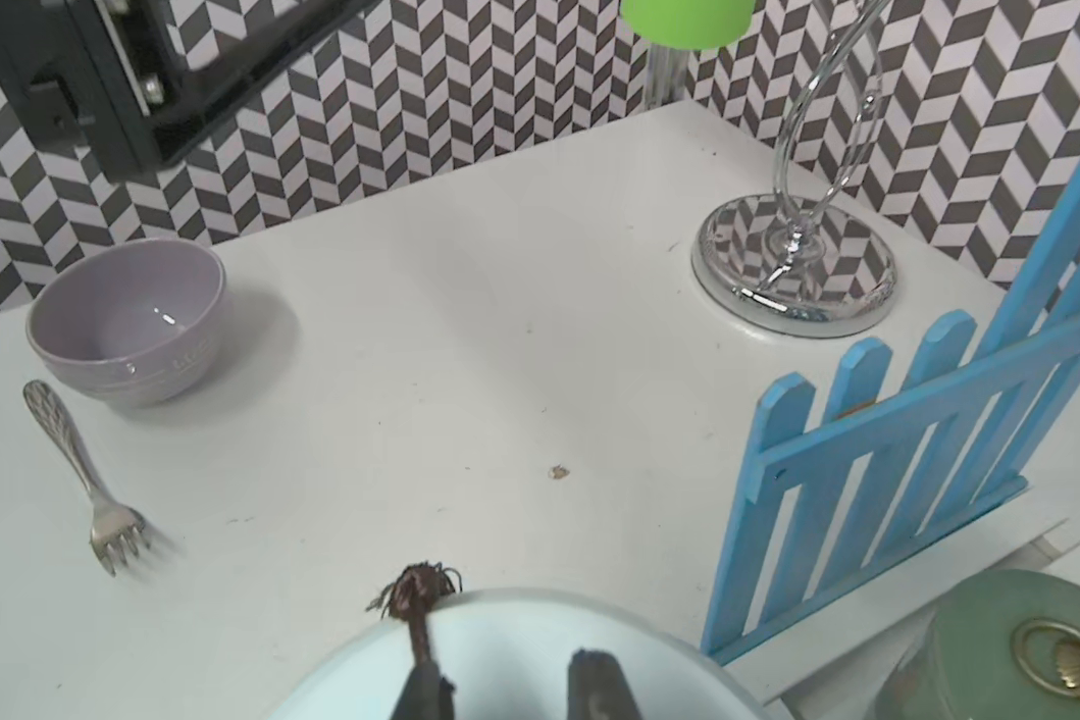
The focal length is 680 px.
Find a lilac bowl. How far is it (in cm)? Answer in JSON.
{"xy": [125, 321], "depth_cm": 47.0}
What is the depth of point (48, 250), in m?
0.585
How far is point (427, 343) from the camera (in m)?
0.472
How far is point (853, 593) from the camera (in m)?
0.337
